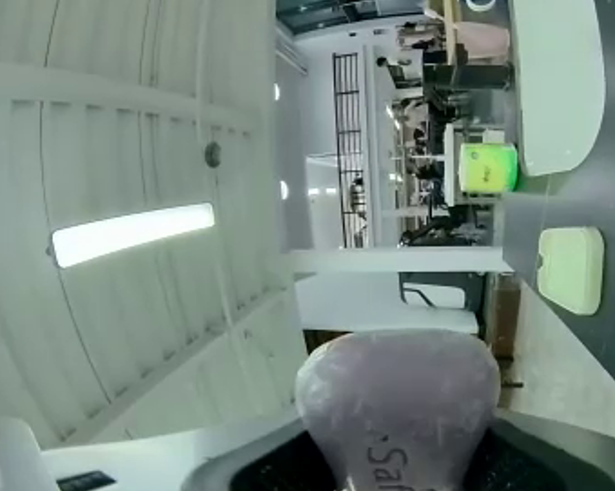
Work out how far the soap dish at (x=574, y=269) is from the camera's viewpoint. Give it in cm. Roughly 17.7 cm
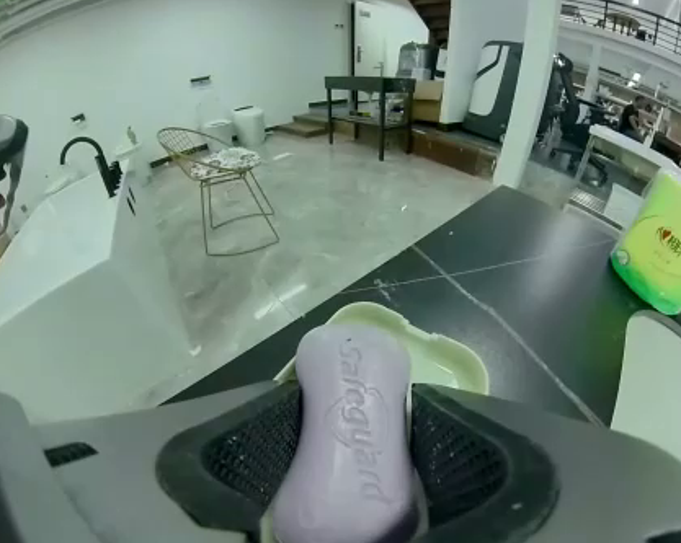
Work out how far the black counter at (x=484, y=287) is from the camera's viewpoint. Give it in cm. Roughly 16.0 cm
